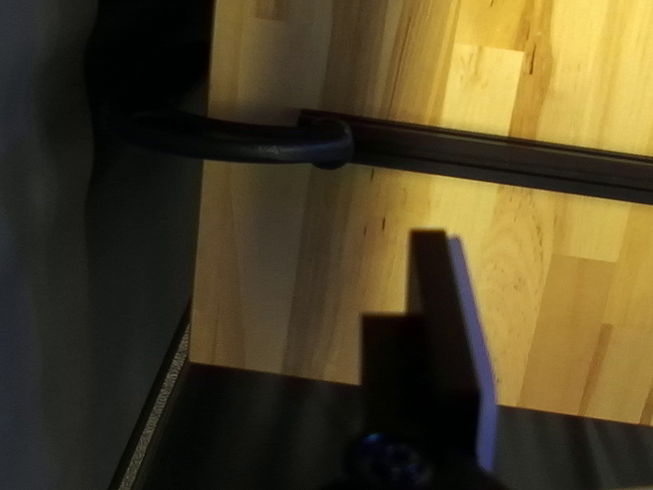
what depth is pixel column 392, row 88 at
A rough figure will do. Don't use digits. fifty-one centimetres
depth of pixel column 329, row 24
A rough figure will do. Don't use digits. fifty centimetres
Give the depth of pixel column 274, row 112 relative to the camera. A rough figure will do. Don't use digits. fifty-two centimetres
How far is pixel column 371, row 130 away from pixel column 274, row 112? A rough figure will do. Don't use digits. five centimetres
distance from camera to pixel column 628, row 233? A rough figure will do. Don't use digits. fifty-three centimetres
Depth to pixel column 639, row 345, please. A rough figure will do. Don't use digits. fifty-five centimetres
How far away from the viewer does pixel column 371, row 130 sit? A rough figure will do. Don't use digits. fifty-one centimetres
